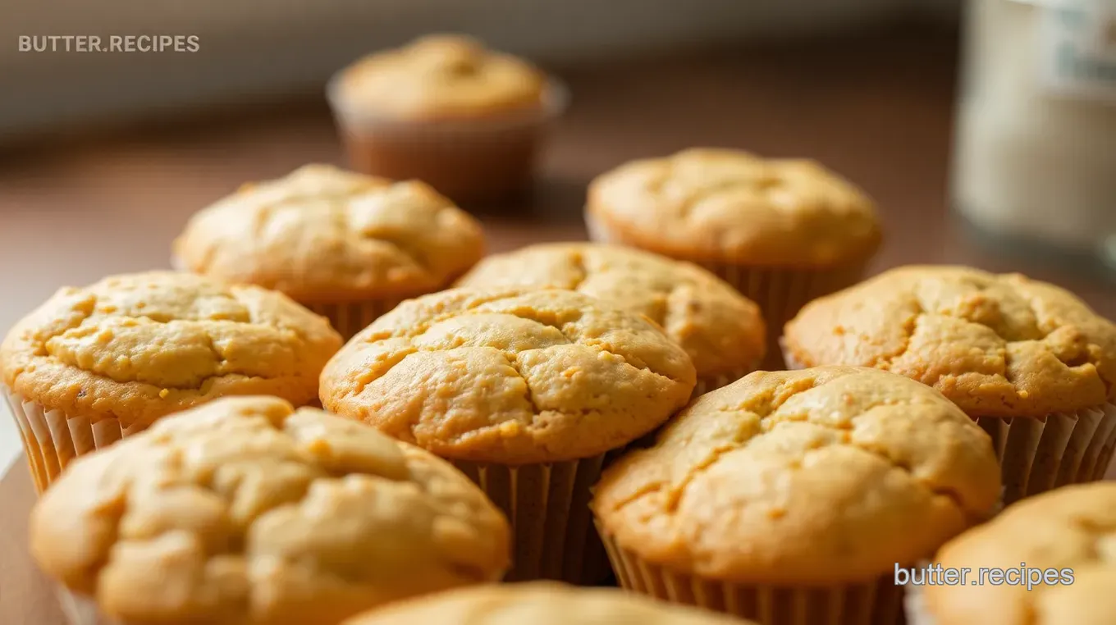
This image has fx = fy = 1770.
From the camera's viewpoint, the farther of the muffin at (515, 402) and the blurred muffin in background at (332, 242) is the blurred muffin in background.
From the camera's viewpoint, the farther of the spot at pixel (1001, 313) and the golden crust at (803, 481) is the spot at pixel (1001, 313).
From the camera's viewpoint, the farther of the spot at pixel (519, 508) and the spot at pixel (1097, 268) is the spot at pixel (1097, 268).
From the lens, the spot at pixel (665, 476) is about 32.8 centimetres away.
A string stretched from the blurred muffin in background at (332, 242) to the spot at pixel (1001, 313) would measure 15.7 centimetres.
